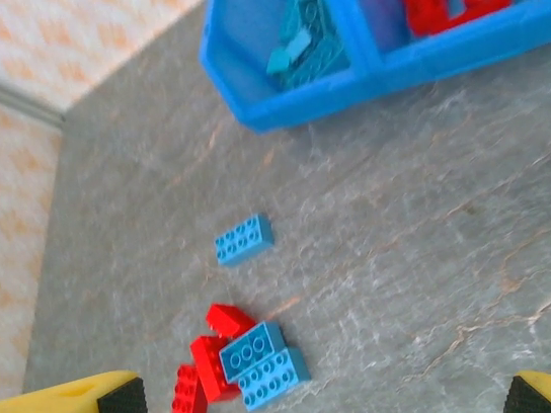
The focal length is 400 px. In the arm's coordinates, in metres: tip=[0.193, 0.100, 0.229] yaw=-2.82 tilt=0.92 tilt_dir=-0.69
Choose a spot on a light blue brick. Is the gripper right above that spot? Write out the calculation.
Light blue brick: at (261, 341)
Where the gripper would land: (507, 366)
Error right in the image ≈ -0.208 m
Error up in the image ≈ 0.020 m
Image right, in the arm's axes = (cos(yaw), sin(yaw)) = (cos(-2.82), sin(-2.82)) = (-0.949, -0.316)
Image up, in the arm's axes = (-sin(yaw), cos(yaw)) = (0.316, -0.949)
Move = error right * image right + error up * image up = -0.208 * (-0.949, -0.316) + 0.020 * (0.316, -0.949) = (0.204, 0.047) m
New position = tip + move = (0.193, 0.100) + (0.204, 0.047) = (0.397, 0.147) m
Length of the move = sqrt(0.204^2 + 0.047^2) = 0.209 m
Lined up (within 0.02 m)? 0.209 >= 0.02, so no
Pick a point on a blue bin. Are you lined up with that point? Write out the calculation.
Blue bin: at (390, 61)
Where the gripper would land: (507, 366)
Error right in the image ≈ -0.048 m
Error up in the image ≈ 0.233 m
Image right, in the arm's axes = (cos(yaw), sin(yaw)) = (cos(-2.82), sin(-2.82)) = (-0.949, -0.316)
Image up, in the arm's axes = (-sin(yaw), cos(yaw)) = (0.316, -0.949)
Move = error right * image right + error up * image up = -0.048 * (-0.949, -0.316) + 0.233 * (0.316, -0.949) = (0.119, -0.206) m
New position = tip + move = (0.193, 0.100) + (0.119, -0.206) = (0.312, -0.106) m
Length of the move = sqrt(0.119^2 + (-0.206)^2) = 0.238 m
Lined up (within 0.02 m)? 0.238 >= 0.02, so no
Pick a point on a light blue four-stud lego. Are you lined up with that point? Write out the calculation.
Light blue four-stud lego: at (250, 238)
Where the gripper would land: (507, 366)
Error right in the image ≈ -0.223 m
Error up in the image ≈ 0.122 m
Image right, in the arm's axes = (cos(yaw), sin(yaw)) = (cos(-2.82), sin(-2.82)) = (-0.949, -0.316)
Image up, in the arm's axes = (-sin(yaw), cos(yaw)) = (0.316, -0.949)
Move = error right * image right + error up * image up = -0.223 * (-0.949, -0.316) + 0.122 * (0.316, -0.949) = (0.250, -0.045) m
New position = tip + move = (0.193, 0.100) + (0.250, -0.045) = (0.443, 0.055) m
Length of the move = sqrt(0.250^2 + (-0.045)^2) = 0.254 m
Lined up (within 0.02 m)? 0.254 >= 0.02, so no
